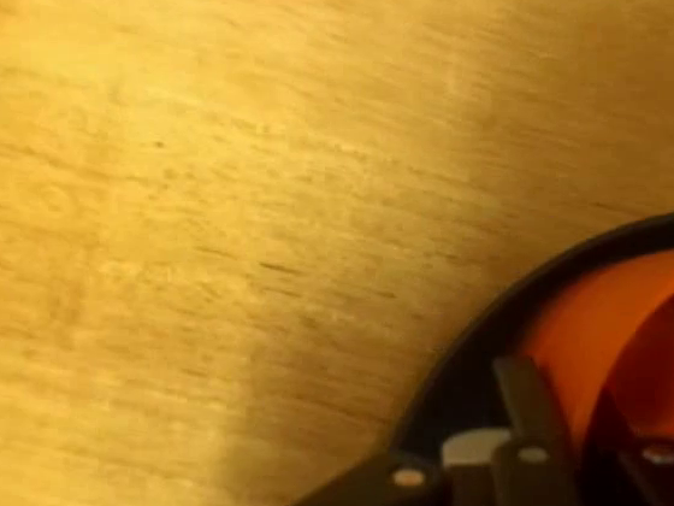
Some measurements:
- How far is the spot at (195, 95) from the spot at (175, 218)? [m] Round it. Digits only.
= 0.04
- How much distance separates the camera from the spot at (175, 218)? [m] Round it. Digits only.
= 0.25
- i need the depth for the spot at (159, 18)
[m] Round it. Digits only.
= 0.26
